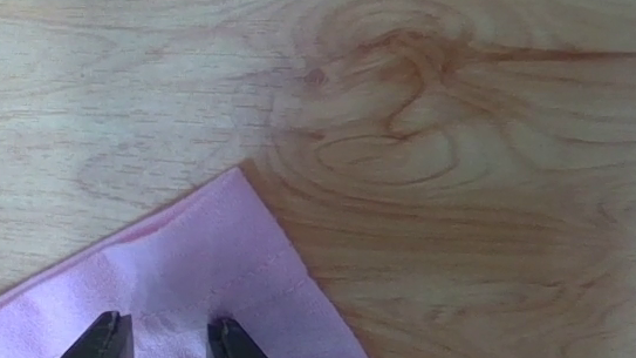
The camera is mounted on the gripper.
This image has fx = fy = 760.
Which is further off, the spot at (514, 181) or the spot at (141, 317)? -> the spot at (141, 317)
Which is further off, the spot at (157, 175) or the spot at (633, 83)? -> the spot at (157, 175)
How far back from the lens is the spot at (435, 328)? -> 139 mm
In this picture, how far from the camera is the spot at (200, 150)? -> 137 mm
